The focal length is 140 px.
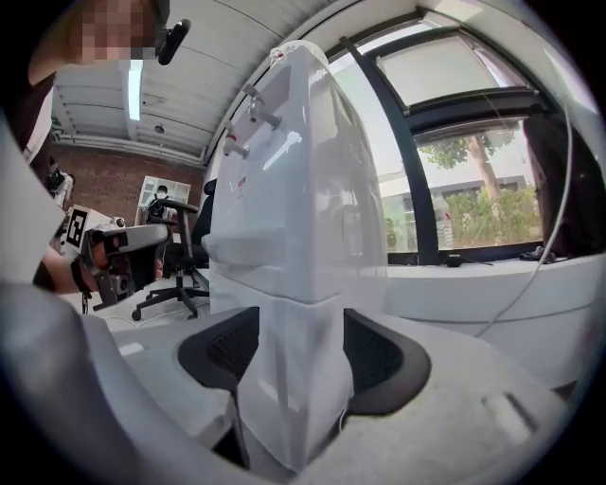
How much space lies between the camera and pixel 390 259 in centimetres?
52.6

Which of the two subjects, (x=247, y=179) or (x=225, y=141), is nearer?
(x=247, y=179)

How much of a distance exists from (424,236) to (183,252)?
3.961ft

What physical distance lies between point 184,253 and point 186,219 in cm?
20.4

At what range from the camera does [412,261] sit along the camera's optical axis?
465 mm

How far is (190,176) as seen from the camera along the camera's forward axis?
2678 millimetres

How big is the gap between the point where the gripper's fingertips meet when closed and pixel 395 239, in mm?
643

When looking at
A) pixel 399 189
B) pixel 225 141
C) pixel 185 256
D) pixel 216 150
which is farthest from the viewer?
pixel 216 150

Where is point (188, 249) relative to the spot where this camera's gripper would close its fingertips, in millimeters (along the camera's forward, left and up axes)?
(617, 662, -6)

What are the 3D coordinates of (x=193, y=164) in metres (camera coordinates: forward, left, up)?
(2.646, 2.510, 1.753)

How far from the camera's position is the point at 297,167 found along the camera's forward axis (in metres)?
0.136

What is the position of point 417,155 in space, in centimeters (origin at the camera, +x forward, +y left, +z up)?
(44.7, -47.6, 34.6)

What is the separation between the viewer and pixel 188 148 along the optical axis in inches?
98.73

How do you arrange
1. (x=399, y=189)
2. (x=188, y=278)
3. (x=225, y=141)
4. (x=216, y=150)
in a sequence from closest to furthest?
(x=225, y=141) → (x=399, y=189) → (x=188, y=278) → (x=216, y=150)

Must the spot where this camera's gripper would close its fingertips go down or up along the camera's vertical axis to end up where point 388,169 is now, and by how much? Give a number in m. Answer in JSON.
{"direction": "up", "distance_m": 0.398}

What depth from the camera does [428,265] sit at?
41.1cm

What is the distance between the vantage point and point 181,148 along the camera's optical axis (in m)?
2.443

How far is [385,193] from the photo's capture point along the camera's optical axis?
2.027 ft

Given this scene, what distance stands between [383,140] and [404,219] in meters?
0.438

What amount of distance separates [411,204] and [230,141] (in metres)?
0.665

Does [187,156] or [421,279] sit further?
[187,156]

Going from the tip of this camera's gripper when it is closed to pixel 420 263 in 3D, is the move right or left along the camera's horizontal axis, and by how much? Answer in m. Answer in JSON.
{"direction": "right", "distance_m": 0.443}

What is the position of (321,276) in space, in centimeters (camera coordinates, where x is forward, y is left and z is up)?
(11.7, -1.6, -3.0)

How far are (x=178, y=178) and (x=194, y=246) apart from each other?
2995 mm

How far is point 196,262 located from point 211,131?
2939 millimetres

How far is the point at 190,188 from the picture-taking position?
267.3 cm
